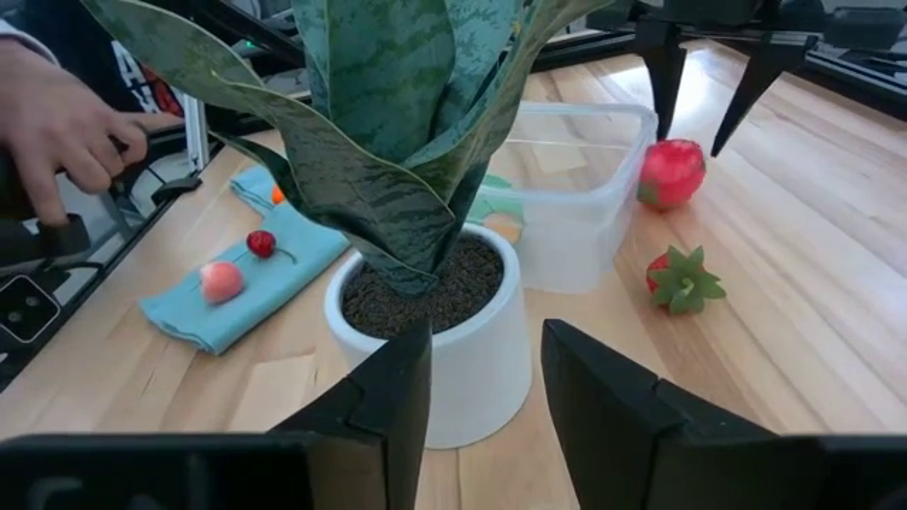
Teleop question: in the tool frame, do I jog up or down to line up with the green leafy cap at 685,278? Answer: down
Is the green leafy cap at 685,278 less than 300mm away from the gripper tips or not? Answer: yes
